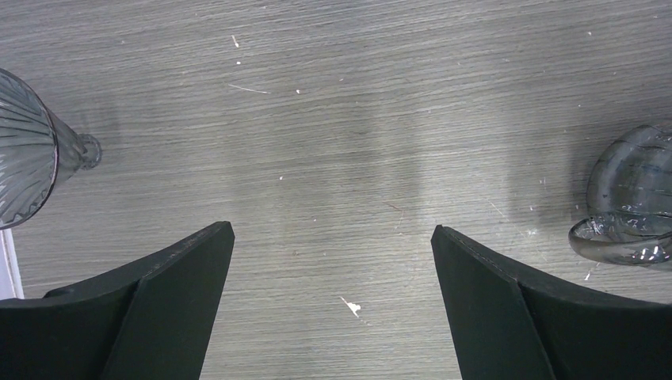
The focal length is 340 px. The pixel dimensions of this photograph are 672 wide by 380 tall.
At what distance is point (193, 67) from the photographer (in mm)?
289

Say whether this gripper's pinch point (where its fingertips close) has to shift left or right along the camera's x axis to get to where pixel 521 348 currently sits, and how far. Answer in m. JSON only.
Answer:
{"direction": "right", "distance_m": 0.046}

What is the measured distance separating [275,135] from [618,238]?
263 mm

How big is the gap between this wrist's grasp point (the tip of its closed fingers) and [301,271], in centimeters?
15.9

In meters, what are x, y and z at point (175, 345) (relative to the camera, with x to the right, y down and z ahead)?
(-0.046, 0.044, 0.097)

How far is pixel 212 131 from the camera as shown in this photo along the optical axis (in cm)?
29.3

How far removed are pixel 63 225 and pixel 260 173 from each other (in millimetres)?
199

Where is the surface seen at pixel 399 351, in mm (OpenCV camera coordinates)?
(55, 138, 296)

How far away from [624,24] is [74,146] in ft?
1.385

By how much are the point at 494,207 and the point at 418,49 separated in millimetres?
139

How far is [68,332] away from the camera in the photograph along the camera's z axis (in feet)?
0.192

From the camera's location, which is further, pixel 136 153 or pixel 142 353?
pixel 136 153

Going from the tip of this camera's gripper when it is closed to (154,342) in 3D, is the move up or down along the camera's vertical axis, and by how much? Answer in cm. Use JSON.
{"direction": "down", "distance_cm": 2.0}

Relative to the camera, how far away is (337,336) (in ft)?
0.986

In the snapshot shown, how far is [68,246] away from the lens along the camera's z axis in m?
0.320

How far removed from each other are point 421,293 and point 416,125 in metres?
0.140

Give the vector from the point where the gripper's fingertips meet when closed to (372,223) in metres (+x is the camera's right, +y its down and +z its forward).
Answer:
(0.033, 0.008, 0.137)

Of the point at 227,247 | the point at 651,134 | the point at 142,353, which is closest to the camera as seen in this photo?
the point at 142,353

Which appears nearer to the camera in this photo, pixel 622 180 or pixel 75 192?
pixel 622 180

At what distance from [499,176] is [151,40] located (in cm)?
31.1

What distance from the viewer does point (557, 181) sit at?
0.267 metres

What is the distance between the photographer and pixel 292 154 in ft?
0.944

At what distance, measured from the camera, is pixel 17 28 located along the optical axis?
0.301m

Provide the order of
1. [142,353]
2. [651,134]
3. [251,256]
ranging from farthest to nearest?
[251,256], [651,134], [142,353]

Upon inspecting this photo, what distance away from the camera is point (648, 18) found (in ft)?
0.816

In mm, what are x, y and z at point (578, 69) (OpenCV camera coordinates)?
(185, -94, 257)

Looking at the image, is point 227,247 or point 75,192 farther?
point 75,192
